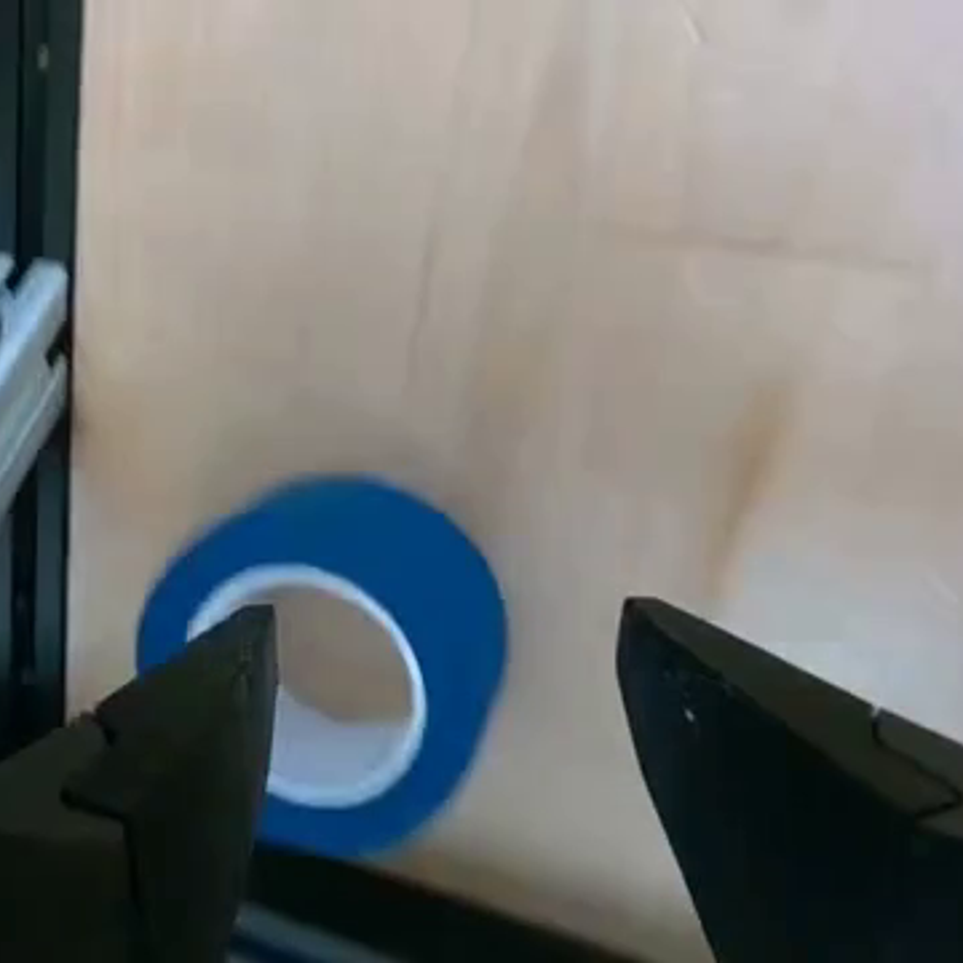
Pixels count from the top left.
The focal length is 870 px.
Input: The black frame rail at [46, 161] right of the gripper?
Output: no
Input: How much approach distance remains between the fingertips and the black frame rail at [46, 161]? Measure in mm. No need to be exact.
Output: 80
Input: Vertically, in the tool's frame, how far is it from the tool tip's line to the black frame rail at [46, 161]? Measure in mm. No need to be exact. Use signs: + is up.
Output: +56
